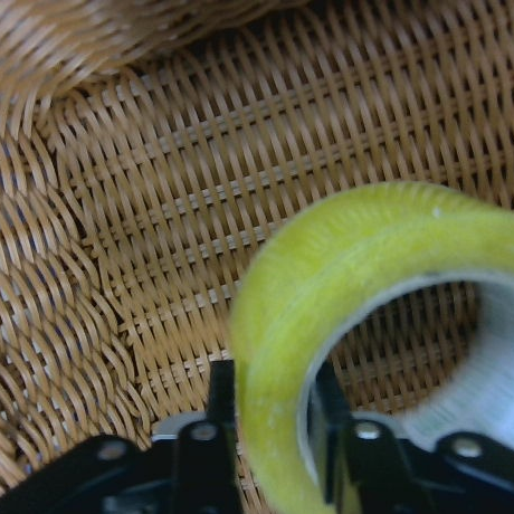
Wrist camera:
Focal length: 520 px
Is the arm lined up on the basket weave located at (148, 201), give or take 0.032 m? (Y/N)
N.
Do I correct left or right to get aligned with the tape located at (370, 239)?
right
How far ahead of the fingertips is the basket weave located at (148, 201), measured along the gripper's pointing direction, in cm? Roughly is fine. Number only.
6
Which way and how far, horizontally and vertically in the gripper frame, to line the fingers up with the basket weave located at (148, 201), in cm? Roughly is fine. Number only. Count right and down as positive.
(-5, -5)
